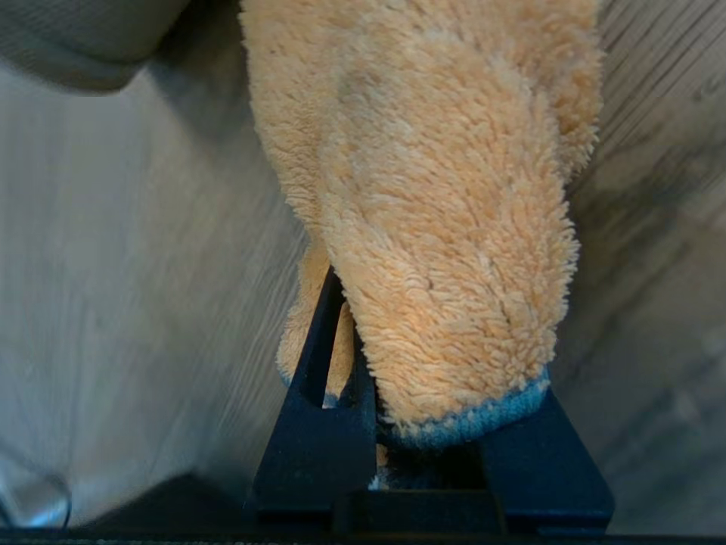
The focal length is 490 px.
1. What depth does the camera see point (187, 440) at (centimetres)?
Close to 41.4 centimetres.
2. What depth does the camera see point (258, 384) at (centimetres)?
Close to 33.2 centimetres.
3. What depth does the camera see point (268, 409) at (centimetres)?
Close to 32.7 centimetres.
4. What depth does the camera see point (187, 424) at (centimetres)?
Close to 41.2 centimetres.
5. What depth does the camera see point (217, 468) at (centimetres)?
Close to 38.6 centimetres.
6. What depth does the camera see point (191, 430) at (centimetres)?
Close to 40.8 centimetres.
